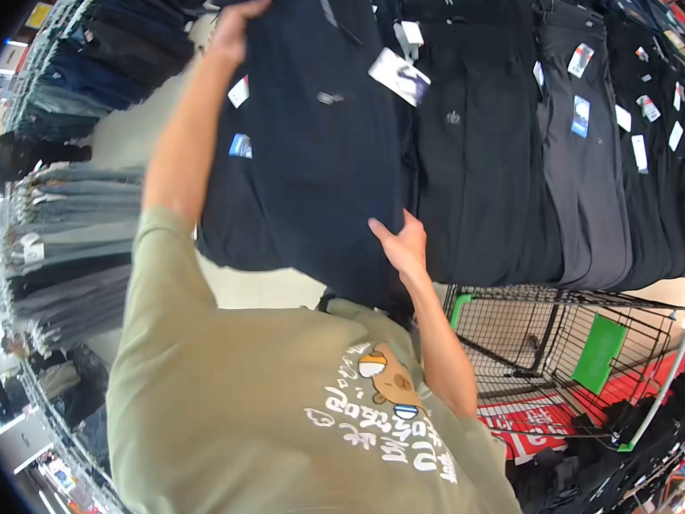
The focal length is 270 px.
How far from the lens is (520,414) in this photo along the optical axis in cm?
97.1

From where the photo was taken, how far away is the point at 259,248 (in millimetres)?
512

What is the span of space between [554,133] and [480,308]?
0.618 m

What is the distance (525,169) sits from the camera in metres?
0.408

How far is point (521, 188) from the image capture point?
1.326ft

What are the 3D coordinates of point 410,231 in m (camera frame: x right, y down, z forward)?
(0.103, -0.039, 0.402)

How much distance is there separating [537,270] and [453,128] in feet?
1.043

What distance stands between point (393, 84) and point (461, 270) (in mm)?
321

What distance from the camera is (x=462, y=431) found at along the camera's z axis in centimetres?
27.1

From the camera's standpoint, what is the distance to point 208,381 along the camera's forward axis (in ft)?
0.580

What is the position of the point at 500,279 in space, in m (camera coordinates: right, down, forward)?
(0.278, 0.041, 0.421)

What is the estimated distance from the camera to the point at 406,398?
11.56 inches

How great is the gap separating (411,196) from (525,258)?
0.239 metres

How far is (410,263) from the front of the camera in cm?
38.7

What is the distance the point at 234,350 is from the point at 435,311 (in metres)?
0.276

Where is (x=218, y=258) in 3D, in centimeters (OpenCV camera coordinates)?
(-26.6, 0.4, 53.6)

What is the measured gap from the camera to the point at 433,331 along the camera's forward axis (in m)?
0.368
